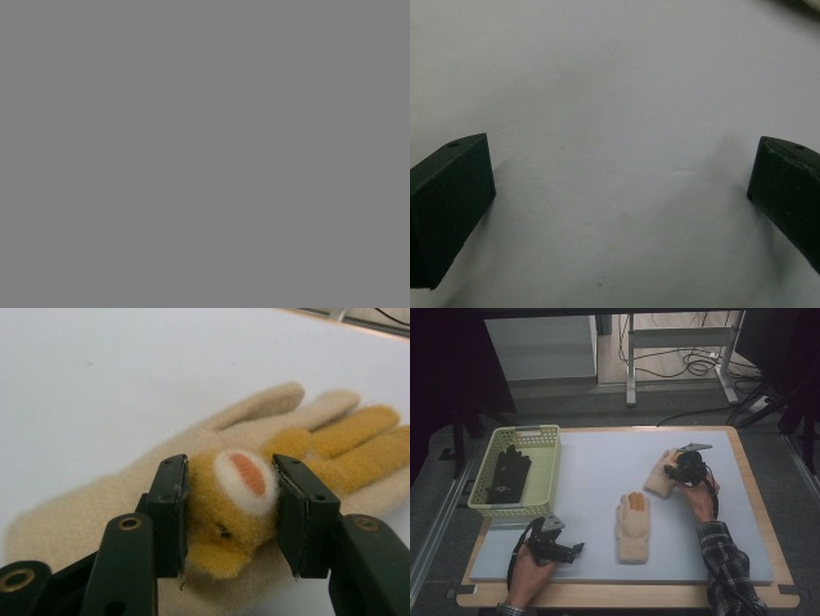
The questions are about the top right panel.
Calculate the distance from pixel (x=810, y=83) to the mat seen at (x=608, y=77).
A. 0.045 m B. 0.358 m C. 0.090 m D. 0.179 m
C
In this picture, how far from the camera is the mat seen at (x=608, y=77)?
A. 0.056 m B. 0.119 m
B
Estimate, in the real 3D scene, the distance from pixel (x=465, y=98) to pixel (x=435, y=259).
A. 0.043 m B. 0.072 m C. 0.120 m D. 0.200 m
B
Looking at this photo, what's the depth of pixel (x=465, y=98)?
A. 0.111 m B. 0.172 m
A
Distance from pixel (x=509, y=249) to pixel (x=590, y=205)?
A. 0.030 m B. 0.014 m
A
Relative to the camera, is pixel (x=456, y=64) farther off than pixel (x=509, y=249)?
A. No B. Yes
B
